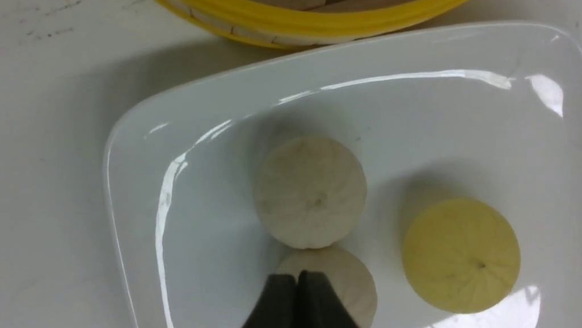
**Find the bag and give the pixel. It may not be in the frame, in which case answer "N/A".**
N/A

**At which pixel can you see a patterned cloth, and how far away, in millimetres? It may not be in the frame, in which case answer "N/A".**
N/A

**Need depth of the yellow bun from the camera. It may not be in the frame, in which case answer "N/A".**
228 millimetres

